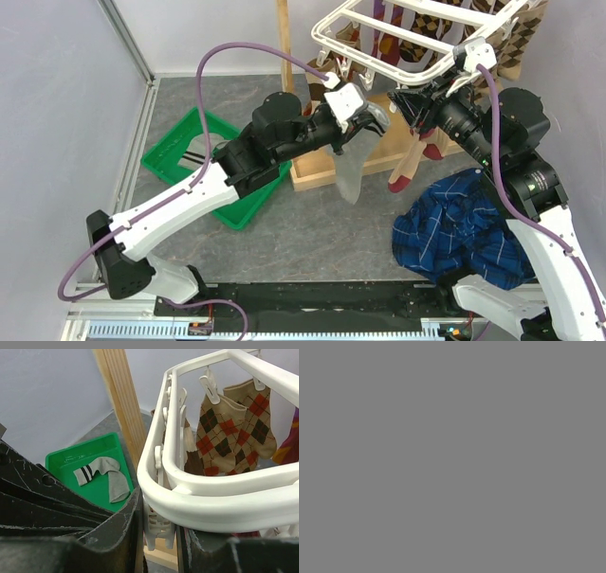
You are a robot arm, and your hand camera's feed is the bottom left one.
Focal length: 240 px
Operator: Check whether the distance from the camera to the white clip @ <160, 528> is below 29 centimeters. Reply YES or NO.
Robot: YES.
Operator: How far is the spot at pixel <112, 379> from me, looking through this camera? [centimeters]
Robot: 32.5 centimeters.
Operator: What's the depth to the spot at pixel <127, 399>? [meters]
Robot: 0.363 meters.
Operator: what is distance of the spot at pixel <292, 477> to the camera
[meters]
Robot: 0.084 meters.
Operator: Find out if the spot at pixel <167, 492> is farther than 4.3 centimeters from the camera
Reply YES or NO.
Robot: YES.
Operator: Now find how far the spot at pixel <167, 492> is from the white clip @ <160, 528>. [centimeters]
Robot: 3.6 centimeters.
